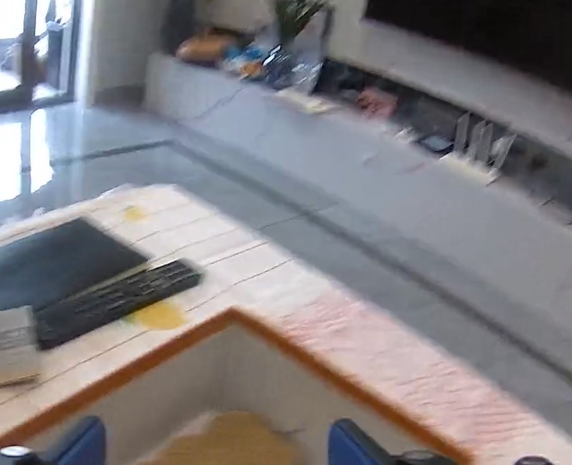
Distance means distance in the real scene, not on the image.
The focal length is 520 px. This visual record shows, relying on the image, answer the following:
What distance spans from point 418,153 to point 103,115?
146.4cm

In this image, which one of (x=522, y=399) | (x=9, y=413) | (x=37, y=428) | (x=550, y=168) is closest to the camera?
(x=37, y=428)

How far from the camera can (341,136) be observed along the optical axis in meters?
1.869

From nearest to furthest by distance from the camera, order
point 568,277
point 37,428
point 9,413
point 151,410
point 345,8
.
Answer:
1. point 37,428
2. point 151,410
3. point 9,413
4. point 568,277
5. point 345,8

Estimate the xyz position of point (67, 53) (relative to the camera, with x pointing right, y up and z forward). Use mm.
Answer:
(-1049, 925, 2365)

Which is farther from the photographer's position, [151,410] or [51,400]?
[51,400]

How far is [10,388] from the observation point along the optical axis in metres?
0.393

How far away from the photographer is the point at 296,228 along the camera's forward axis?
1699 mm

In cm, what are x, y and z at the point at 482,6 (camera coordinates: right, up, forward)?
(66.2, 75.9, 155.5)

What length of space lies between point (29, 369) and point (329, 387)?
254 mm

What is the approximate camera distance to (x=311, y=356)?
1.215 ft

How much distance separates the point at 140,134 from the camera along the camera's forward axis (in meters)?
2.176

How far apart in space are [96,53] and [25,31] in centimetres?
37.0

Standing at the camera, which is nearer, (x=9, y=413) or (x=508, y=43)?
(x=9, y=413)

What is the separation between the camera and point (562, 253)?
146.0 cm

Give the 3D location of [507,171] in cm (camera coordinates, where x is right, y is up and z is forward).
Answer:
(77.5, 22.8, 172.3)

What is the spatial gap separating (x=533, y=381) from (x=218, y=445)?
3.832ft

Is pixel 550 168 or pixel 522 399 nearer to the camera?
pixel 522 399

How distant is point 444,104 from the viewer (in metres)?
1.830

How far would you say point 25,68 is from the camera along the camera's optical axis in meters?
2.244

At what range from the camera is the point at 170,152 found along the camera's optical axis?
2.054 m

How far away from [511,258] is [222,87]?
1.319 metres

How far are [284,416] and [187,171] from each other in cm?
161.8
